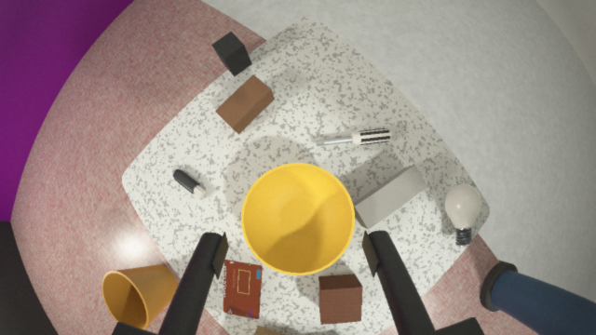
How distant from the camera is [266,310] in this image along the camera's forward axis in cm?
27.5

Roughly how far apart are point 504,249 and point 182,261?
1.854 m

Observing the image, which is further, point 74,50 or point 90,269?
point 74,50

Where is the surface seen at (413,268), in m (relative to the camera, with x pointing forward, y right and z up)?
(0.274, 0.164, -0.143)

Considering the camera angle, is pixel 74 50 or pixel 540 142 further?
pixel 540 142

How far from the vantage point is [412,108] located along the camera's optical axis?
12.00 inches

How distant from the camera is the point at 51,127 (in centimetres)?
34.3

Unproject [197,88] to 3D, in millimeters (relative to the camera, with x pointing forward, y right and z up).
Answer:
(324, -158, 124)

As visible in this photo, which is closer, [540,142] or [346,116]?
[346,116]

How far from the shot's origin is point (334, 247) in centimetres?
25.4

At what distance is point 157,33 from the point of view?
0.350m

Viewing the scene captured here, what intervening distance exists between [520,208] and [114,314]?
6.868ft

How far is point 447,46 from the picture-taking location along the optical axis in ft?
4.233

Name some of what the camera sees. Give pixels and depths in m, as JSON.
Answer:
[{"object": "block", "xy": [340, 299], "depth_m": 0.229}, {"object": "bowl", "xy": [298, 219], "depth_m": 0.287}, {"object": "card", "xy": [242, 288], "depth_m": 0.280}, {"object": "plug", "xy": [189, 183], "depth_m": 0.290}, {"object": "bulb", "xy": [463, 211], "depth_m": 0.236}, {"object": "screwdriver", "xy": [361, 138], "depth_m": 0.284}]

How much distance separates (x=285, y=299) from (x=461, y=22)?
7.386 feet

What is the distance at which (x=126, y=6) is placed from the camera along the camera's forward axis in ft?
1.221

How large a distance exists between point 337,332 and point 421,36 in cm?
178.5

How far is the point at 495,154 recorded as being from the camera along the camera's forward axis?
1170 mm
